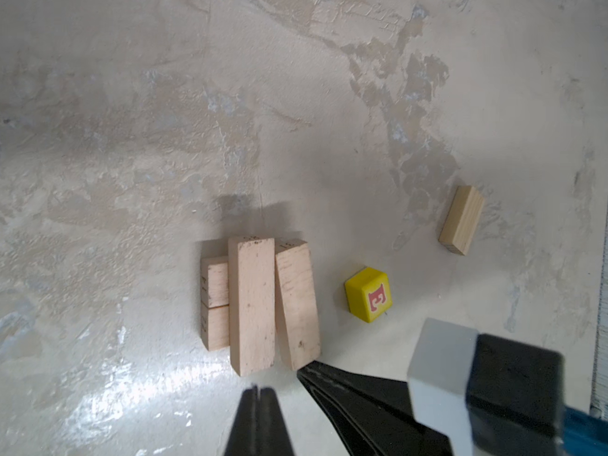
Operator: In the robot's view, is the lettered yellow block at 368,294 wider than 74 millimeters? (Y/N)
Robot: N
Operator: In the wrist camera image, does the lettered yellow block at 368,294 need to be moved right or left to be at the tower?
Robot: left
